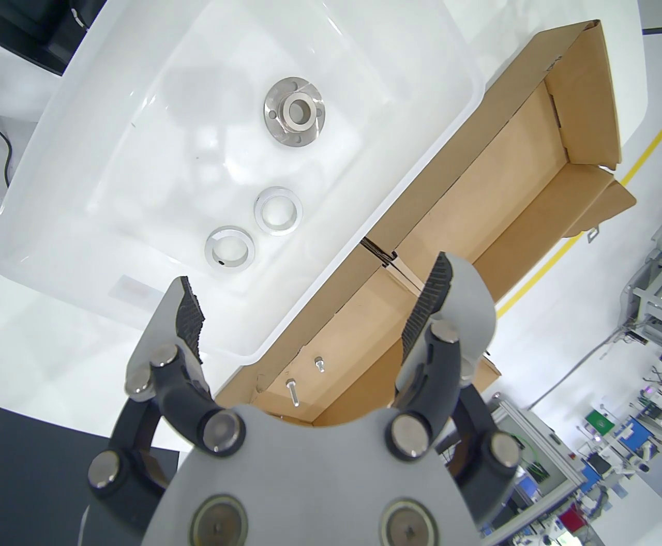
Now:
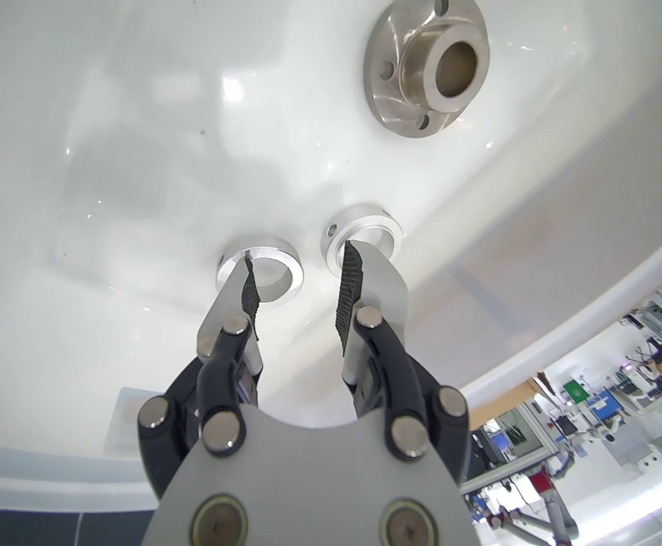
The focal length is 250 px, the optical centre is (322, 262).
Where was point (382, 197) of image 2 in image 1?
[292, 182]
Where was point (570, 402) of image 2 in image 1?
[597, 436]
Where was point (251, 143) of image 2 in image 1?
[214, 153]
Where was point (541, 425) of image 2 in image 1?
[562, 457]
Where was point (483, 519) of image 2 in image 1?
out of view
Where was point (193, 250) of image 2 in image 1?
[185, 214]
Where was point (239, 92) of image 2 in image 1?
[207, 130]
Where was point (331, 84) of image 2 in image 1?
[250, 124]
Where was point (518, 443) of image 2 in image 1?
[542, 480]
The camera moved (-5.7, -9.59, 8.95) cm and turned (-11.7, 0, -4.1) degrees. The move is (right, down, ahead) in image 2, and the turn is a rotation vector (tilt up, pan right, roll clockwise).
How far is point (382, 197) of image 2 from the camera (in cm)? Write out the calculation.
Match in image 1: (292, 182)
Lens distortion: small
Without the rotation = (292, 182) rotated by (11.7, 0, 4.1) degrees = (297, 119)
Disparity in x = 297 − 382 = -85 px
Pixels from centre = 297 − 322 = -25 px
Depth = (focal length × move right − pixels from centre × move ahead) ÷ disparity = (250 × (-5.7) − (-25) × 8.95) ÷ (-85) = (-1425 − (-223.75)) ÷ (-85) = -1201.25 ÷ (-85) = 14.1 cm
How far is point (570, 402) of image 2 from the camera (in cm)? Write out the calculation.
Match in image 1: (597, 436)
Lens distortion: too large to triangulate
Estimated depth ≈ 430.3 cm
